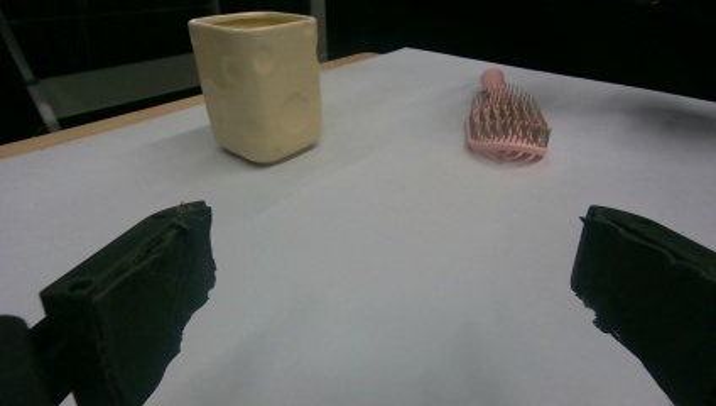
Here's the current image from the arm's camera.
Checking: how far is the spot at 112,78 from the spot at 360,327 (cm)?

175.2 centimeters

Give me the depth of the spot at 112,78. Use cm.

149.4 centimeters

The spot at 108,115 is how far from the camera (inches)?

60.3 inches

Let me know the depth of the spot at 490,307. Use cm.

19.5 centimeters

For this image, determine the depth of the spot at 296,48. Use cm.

28.4 centimeters

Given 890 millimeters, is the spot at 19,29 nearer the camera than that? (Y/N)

N

